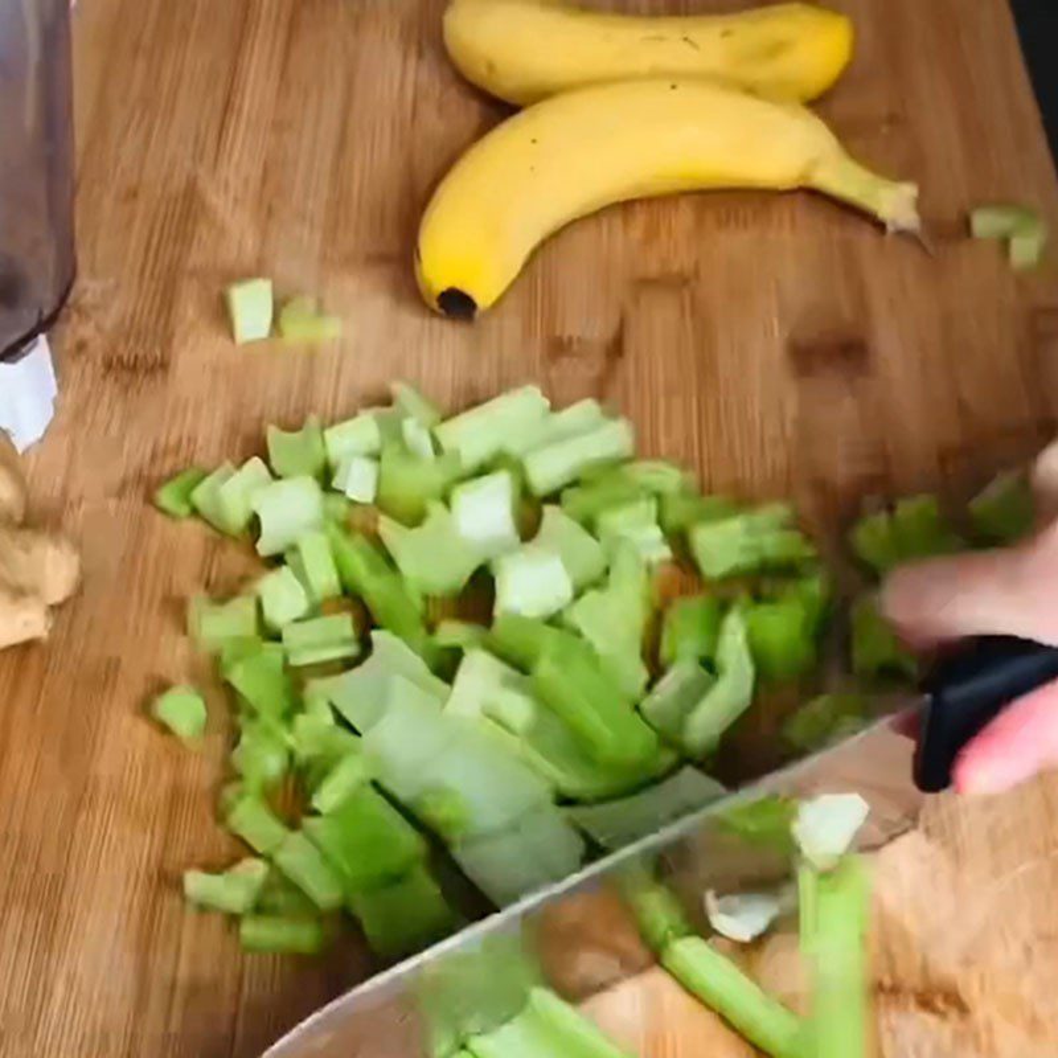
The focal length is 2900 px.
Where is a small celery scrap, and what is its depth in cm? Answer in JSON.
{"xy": [250, 310], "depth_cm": 103.3}
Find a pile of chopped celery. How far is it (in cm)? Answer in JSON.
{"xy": [511, 681], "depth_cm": 92.2}
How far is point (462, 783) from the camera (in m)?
0.902
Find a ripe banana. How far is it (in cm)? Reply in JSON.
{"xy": [618, 169], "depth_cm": 106.4}
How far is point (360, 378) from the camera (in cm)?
102.6
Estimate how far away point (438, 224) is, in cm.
104.1
